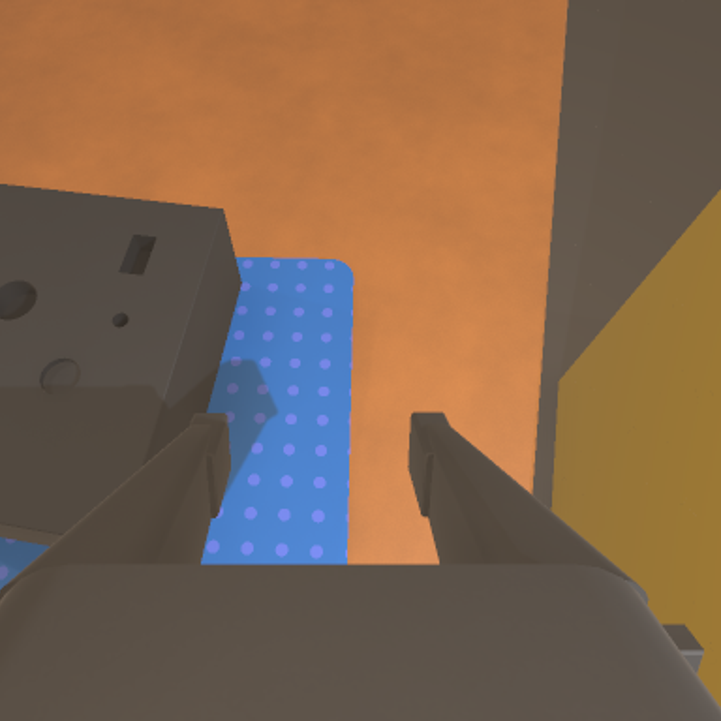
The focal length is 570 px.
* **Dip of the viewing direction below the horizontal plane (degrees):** 63
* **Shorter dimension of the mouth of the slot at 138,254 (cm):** 1
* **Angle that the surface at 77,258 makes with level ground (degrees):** 0
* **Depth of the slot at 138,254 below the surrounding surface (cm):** 1
